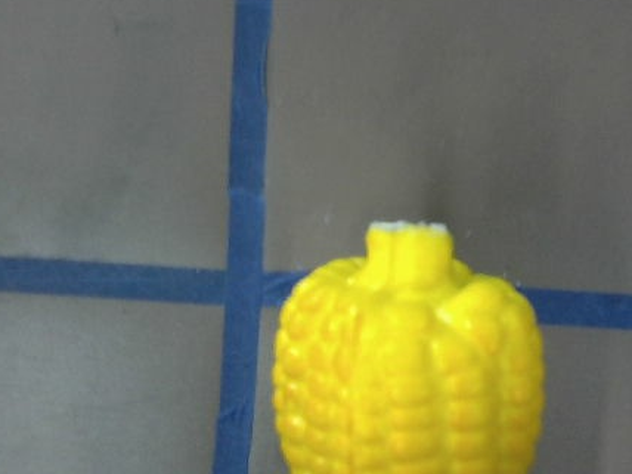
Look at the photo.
**closer to camera: point <304, 365> or point <548, 303>?**
It's point <304, 365>.

**Taking 30 centimetres as the threshold, is point <411, 49> beyond it from the camera? Write 1 for yes and 0 for no.**
0

**Depth of point <6, 270> from the viewer? In cm, please. No need to be exact.**
Roughly 19 centimetres from the viewpoint.

**Depth to point <524, 11>, please. In cm, please. No need to be exact.**
Maybe 18 centimetres.

**How far is point <304, 365> from point <8, 58>? In cm, please. No need to be exact.**
Roughly 12 centimetres in a straight line.

**Depth estimate for point <604, 95>, please. In cm, please. No need to be exact.**
Maybe 18 centimetres.

